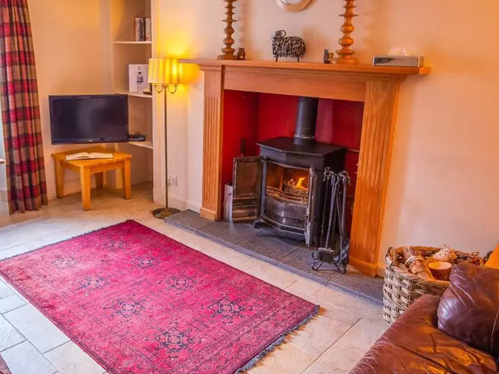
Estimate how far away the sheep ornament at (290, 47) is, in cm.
326.4
